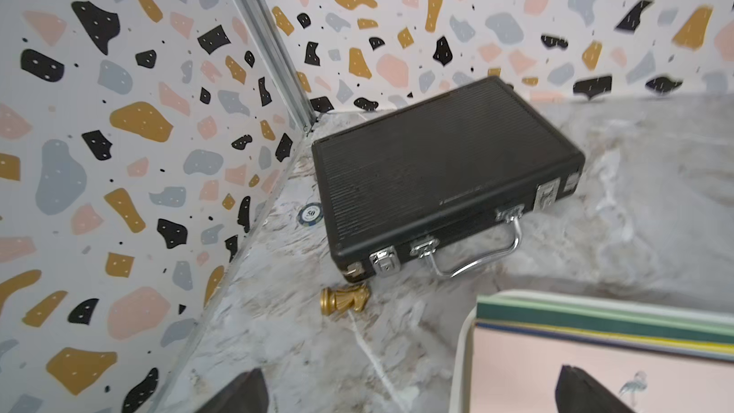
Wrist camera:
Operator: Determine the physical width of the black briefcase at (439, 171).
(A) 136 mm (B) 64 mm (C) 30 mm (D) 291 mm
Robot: (D) 291 mm
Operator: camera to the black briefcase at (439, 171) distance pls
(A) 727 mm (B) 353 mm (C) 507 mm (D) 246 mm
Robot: (B) 353 mm
